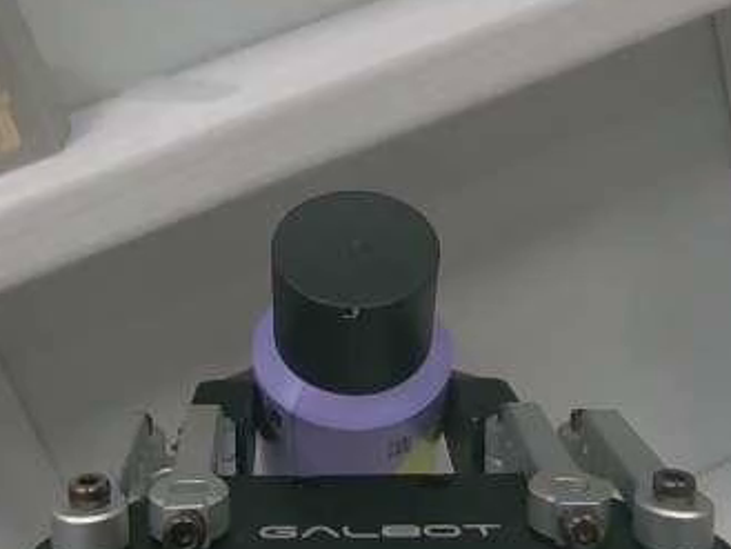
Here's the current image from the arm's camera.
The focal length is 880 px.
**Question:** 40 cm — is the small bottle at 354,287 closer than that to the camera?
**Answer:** Yes

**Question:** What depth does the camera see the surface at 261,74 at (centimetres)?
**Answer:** That's 21.1 cm.

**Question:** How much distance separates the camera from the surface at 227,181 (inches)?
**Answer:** About 7.2 in from the camera.

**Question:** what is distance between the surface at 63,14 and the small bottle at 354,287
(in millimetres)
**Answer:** 134 mm

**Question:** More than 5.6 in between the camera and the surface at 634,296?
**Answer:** Yes

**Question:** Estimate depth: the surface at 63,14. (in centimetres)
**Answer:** Roughly 24.2 cm from the viewpoint.

